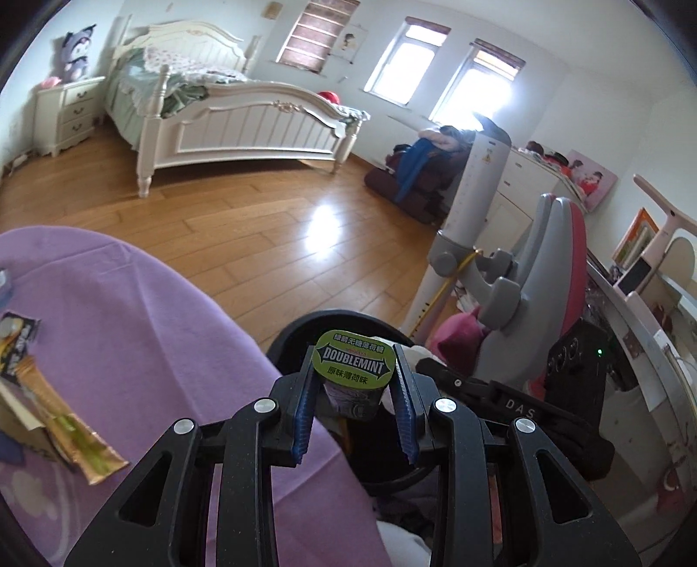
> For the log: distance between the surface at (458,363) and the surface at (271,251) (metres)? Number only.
0.98
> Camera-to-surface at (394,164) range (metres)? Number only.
2.41
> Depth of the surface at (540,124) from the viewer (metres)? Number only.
2.13
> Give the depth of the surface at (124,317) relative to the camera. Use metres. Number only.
0.15
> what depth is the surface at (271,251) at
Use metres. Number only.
1.21
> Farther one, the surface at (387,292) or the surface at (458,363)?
surface at (387,292)
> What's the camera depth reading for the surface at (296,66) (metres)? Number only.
2.75
